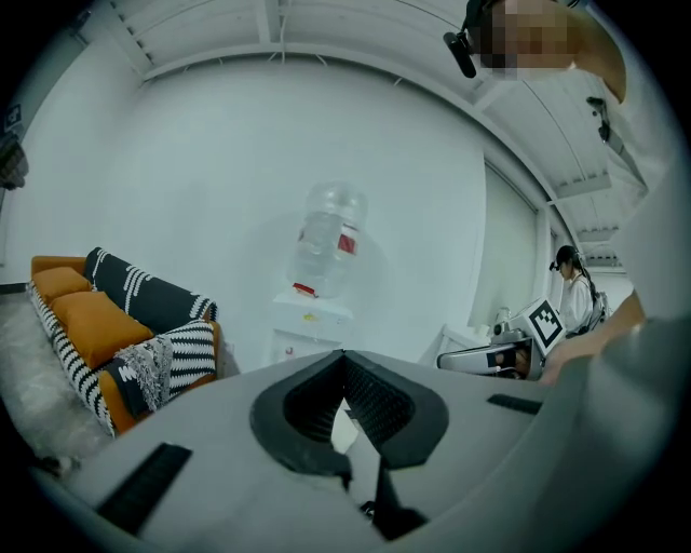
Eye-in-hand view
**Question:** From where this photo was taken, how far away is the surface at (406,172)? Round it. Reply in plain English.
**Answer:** The camera is 94 centimetres from the surface at (406,172).

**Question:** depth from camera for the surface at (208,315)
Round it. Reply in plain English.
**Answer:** 75 centimetres.

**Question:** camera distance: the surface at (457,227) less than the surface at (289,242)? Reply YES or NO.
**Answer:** NO

